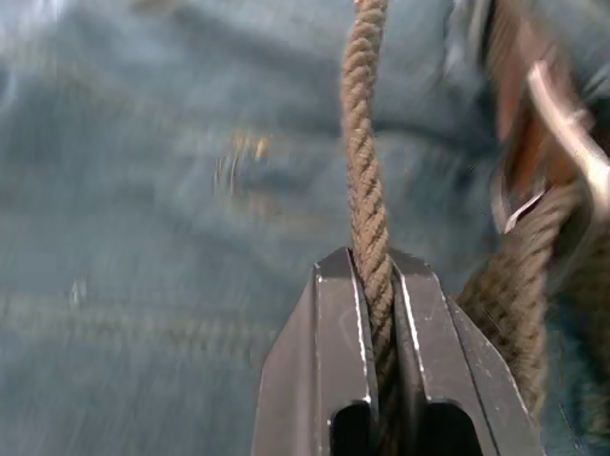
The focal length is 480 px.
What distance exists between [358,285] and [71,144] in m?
0.15

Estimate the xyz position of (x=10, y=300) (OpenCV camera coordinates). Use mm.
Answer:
(-93, 23, 153)

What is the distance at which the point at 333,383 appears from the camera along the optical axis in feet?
0.20

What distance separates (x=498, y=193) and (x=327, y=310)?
0.290 ft

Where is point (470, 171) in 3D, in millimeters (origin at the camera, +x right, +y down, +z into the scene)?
(55, -19, 157)

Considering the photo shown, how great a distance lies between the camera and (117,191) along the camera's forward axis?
0.17 m

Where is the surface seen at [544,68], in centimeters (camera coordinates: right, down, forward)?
(5.4, -3.6, 10.6)

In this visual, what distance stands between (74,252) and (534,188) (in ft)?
0.46

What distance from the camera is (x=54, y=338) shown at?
14.4cm

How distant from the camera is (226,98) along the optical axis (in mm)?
189

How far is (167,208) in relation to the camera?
6.47 inches

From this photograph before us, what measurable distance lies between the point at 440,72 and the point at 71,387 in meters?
0.17

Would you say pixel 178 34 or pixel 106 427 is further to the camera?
pixel 178 34

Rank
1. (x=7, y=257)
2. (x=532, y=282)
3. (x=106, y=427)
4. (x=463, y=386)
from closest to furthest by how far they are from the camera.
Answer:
(x=463, y=386) < (x=532, y=282) < (x=106, y=427) < (x=7, y=257)

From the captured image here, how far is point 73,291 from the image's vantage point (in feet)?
0.50

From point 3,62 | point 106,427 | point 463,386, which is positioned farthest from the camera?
point 3,62

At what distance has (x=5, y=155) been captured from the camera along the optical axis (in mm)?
181

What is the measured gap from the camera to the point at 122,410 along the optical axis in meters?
0.13

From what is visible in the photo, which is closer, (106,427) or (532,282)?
(532,282)

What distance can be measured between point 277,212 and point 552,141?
0.09 metres

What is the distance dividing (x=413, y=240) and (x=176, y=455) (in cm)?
8.9

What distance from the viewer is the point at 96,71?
7.96 inches

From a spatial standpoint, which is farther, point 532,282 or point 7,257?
point 7,257
